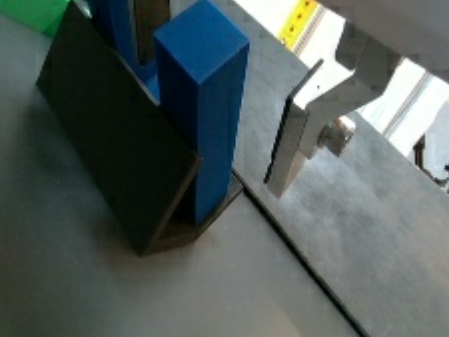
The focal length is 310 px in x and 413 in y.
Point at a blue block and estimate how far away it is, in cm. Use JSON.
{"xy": [202, 56], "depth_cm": 12.8}
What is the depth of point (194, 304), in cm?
16.2
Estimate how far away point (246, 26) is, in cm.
50.2
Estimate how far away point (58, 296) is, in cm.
11.1
